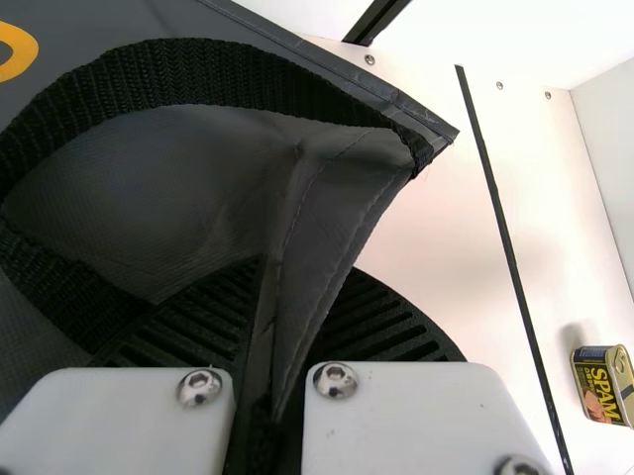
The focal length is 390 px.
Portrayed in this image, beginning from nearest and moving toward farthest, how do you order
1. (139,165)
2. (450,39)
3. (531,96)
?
(139,165)
(450,39)
(531,96)

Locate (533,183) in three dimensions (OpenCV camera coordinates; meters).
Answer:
(0.326, -0.072, 0.578)

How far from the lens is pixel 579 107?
0.699 meters

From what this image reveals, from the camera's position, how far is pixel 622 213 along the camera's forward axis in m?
0.649

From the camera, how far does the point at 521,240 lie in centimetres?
53.1

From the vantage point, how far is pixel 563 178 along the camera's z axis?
62.5cm

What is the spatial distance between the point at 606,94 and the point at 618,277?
31.6 centimetres

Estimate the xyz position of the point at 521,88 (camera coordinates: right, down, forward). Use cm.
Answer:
(33.4, -23.3, 62.6)

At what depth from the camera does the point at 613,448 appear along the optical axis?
0.523m

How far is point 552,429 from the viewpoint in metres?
0.472

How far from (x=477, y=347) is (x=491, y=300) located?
0.213ft

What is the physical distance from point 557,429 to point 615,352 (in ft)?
0.418

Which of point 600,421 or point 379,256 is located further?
point 600,421

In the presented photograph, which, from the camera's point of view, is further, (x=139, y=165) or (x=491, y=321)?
(x=491, y=321)

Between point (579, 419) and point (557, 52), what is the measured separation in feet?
1.704

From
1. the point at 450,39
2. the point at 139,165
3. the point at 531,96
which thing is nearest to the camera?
the point at 139,165

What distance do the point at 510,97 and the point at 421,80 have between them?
0.639ft

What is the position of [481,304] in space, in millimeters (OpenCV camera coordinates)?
(198, 88, 462)

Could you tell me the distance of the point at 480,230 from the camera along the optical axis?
0.494 meters

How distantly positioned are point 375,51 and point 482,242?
0.274 m

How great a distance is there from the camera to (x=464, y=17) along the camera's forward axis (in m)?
0.452

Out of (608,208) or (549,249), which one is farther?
(608,208)

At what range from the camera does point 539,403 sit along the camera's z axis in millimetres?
471
